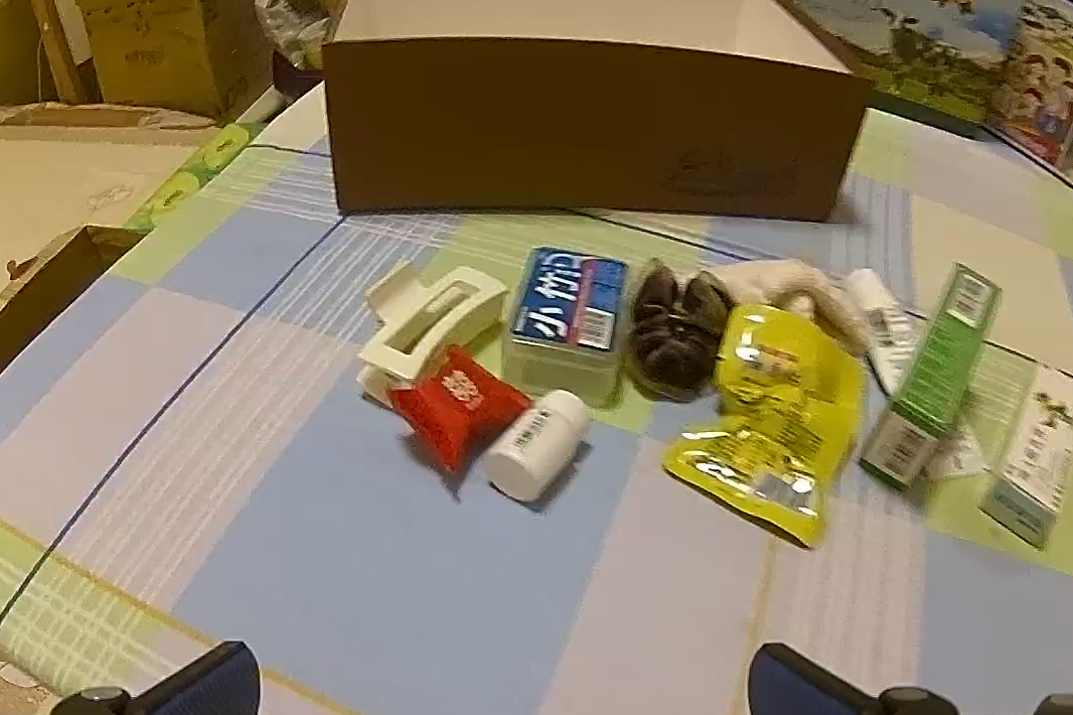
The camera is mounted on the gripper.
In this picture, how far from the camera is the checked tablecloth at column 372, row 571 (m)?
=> The depth is 0.294 meters.
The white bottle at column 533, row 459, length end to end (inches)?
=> Probably 2.1 inches.
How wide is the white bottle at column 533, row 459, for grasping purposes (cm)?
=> About 2.9 centimeters.
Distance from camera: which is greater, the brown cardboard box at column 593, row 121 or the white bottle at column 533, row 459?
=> The brown cardboard box.
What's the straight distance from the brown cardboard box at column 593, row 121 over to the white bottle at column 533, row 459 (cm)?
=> Approximately 23.4 centimeters.
